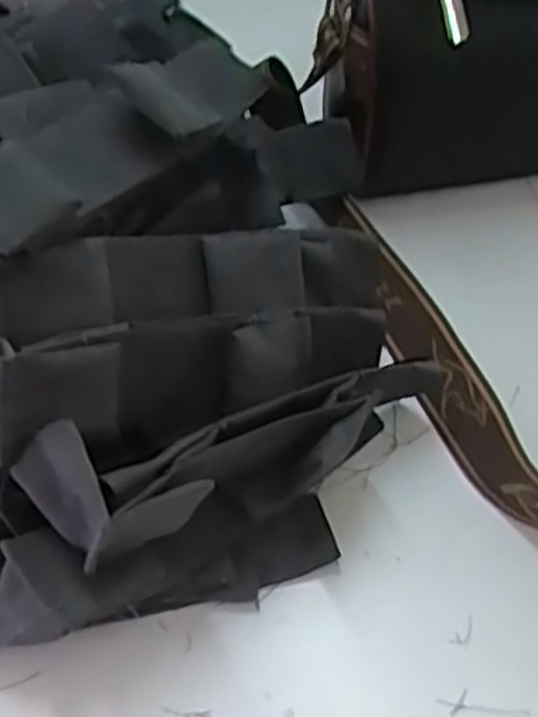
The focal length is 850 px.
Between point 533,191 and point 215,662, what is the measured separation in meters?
0.397

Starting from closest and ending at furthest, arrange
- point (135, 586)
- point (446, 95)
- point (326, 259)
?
1. point (135, 586)
2. point (326, 259)
3. point (446, 95)

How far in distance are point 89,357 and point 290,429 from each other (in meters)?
0.089

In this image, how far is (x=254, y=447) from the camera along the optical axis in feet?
1.174

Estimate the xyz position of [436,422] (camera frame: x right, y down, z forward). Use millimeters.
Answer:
(88, 33, 440)

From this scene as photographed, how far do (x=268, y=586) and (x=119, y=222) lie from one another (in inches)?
7.16

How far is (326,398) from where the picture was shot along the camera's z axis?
0.379 metres

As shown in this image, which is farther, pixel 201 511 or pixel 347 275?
pixel 347 275

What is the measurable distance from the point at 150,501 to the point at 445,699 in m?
0.149

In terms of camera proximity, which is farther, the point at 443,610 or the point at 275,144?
the point at 275,144

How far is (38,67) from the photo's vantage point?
17.49 inches

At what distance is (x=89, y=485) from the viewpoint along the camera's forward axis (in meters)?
0.324

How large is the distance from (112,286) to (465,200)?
29.7 centimetres

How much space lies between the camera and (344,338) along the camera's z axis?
42.7cm

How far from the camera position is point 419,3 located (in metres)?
0.490

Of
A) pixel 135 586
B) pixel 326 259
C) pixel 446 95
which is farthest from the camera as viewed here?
pixel 446 95

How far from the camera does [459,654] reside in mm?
353

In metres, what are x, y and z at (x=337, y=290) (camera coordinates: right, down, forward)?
(0.037, -0.036, 0.459)

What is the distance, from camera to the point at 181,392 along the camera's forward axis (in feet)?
1.233

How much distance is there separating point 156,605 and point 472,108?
0.359m

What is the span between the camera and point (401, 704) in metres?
0.337

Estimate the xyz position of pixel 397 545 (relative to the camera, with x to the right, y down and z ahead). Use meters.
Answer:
(0.061, 0.089, 0.394)

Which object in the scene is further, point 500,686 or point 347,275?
point 347,275
